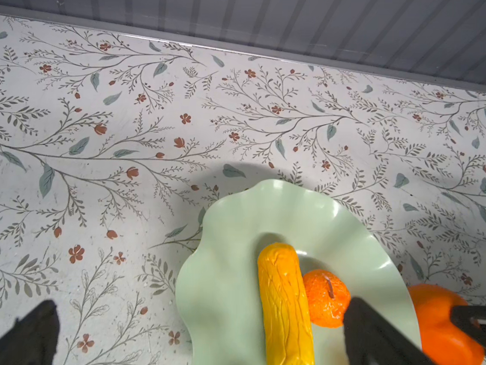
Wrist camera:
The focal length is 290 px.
<question>Is the width of the small orange at (327, 292) small enough for fingers that open to 57 mm?
A: No
B: Yes</question>
<answer>B</answer>
<question>what's the camera-frame offset from the long yellow fruit at (287, 324) to the small orange at (327, 292) (left/right, up/down, forward/back)?
A: left by 44 mm, then down by 22 mm, then forward by 14 mm
B: left by 44 mm, then up by 22 mm, then forward by 14 mm
C: right by 44 mm, then up by 22 mm, then forward by 14 mm
D: right by 44 mm, then down by 22 mm, then forward by 14 mm</question>
<answer>C</answer>
